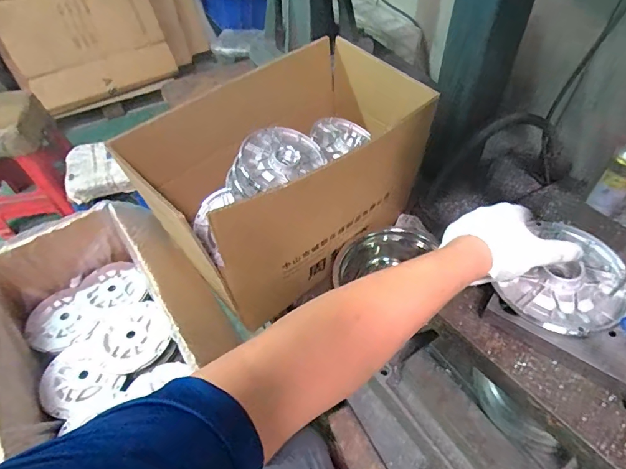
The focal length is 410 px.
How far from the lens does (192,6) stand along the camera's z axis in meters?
2.24

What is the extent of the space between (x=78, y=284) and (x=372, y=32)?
1.26m

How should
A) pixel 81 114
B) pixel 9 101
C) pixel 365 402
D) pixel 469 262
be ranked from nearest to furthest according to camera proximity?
1. pixel 469 262
2. pixel 365 402
3. pixel 9 101
4. pixel 81 114

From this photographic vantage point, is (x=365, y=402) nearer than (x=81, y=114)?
Yes

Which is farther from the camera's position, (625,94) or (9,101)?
(9,101)

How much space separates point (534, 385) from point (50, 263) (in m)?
0.84

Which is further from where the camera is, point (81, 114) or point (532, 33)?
point (81, 114)

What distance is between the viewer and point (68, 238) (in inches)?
32.43

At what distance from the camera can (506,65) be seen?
2.424 ft

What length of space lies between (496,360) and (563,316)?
77mm

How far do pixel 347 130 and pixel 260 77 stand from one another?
0.18m

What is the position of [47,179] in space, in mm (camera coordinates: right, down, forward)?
(-1109, -233, 1819)

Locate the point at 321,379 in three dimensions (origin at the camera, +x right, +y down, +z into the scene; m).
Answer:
(0.008, 0.111, 0.318)

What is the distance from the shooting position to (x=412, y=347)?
2.162ft

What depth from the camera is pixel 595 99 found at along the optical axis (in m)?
1.04

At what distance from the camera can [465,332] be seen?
1.347 ft

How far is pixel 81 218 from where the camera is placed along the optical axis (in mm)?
814

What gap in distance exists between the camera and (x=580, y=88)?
1.05 meters

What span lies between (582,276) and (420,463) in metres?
0.37

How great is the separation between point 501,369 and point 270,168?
419mm

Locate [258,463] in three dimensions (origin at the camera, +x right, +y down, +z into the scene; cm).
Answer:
(-3.7, 16.1, 29.3)

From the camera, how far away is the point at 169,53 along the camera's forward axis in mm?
2157

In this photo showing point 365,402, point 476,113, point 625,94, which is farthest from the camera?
point 625,94
